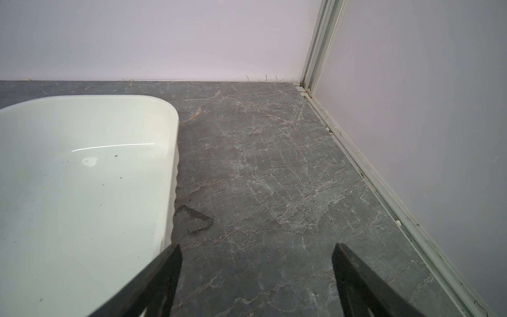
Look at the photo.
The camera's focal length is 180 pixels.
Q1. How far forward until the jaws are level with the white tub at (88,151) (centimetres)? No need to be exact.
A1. 13 centimetres

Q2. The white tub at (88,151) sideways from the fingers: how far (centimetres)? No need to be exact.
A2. Left 20 centimetres

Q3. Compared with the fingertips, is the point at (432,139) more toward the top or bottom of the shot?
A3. Top

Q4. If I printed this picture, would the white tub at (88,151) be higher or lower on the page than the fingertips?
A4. Higher

